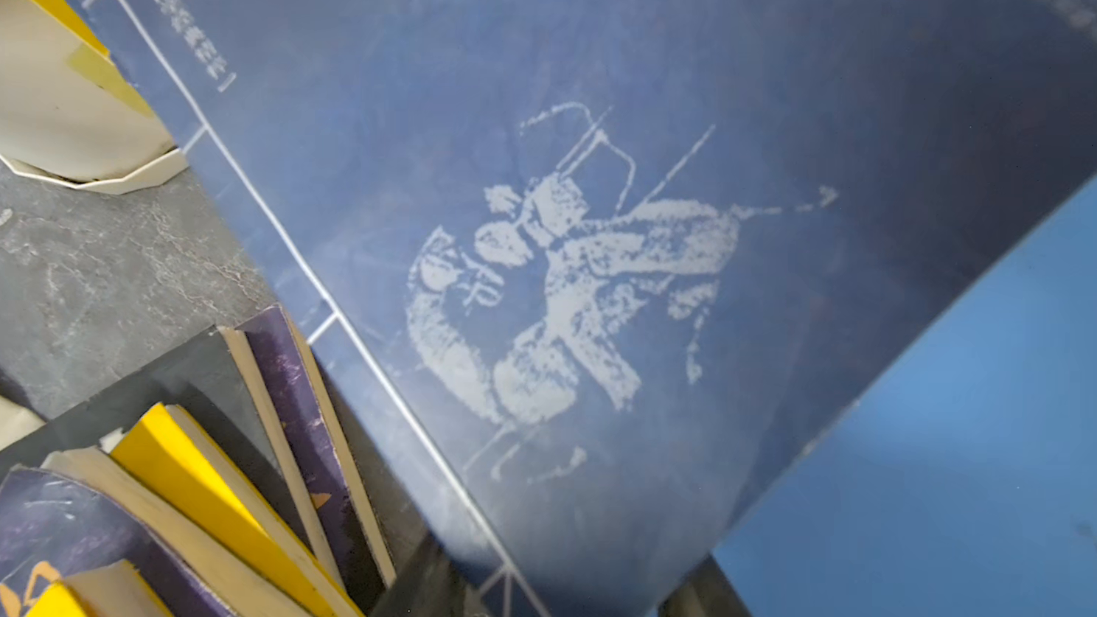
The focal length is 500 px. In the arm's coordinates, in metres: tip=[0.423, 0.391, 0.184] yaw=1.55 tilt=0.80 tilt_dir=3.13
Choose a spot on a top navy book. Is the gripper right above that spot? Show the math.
Top navy book: pixel (610, 173)
Spot straight below the gripper: (551, 539)
Error right in the picture ≈ 0.012 m
Error up in the picture ≈ 0.059 m
Picture right, in the arm's axes = (cos(yaw), sin(yaw)) = (cos(1.55), sin(1.55)) = (0.021, 1.000)
Picture up, in the arm's axes = (-sin(yaw), cos(yaw)) = (-1.000, 0.021)
Move = error right * picture right + error up * picture up = 0.012 * (0.021, 1.000) + 0.059 * (-1.000, 0.021) = (-0.059, 0.013) m
New position = tip + move = (0.423, 0.391) + (-0.059, 0.013) = (0.364, 0.404) m
Length of the move = sqrt((-0.059)^2 + 0.013^2) = 0.060 m
Lined up (within 0.02 m)? 0.060 >= 0.02, so no
